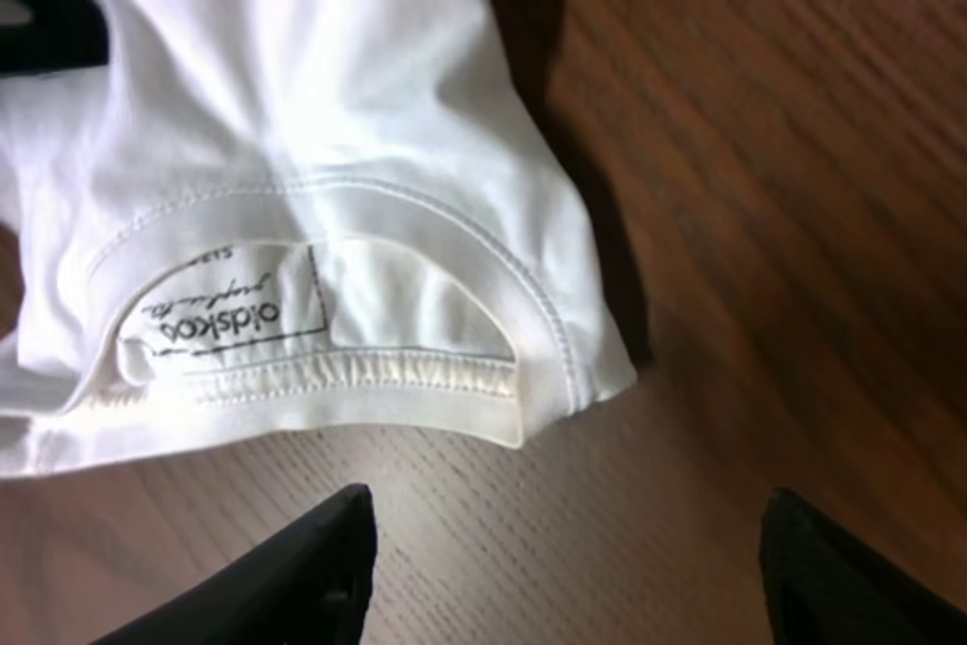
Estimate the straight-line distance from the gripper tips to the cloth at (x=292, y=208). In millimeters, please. 119 mm
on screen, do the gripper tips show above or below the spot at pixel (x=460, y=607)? above
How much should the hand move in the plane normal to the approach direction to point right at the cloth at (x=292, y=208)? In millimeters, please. left by 76 mm, then up by 33 mm
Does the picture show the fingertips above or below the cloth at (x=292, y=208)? below
